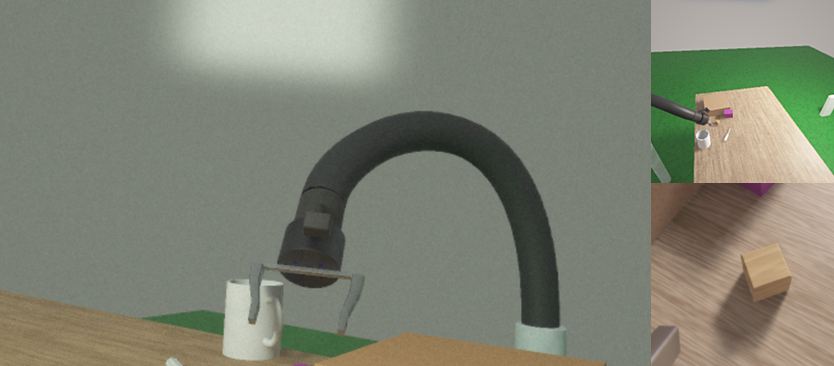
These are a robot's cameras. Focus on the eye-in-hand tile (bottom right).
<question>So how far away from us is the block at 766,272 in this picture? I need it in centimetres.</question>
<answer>15.9 centimetres.</answer>
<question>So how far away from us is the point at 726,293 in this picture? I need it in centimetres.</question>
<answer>18.3 centimetres.</answer>
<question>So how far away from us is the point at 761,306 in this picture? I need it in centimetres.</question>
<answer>17.7 centimetres.</answer>
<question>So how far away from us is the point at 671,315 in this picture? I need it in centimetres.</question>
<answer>18.0 centimetres.</answer>
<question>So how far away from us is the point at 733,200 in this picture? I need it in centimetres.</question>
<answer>21.3 centimetres.</answer>
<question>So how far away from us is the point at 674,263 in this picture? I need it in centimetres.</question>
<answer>19.5 centimetres.</answer>
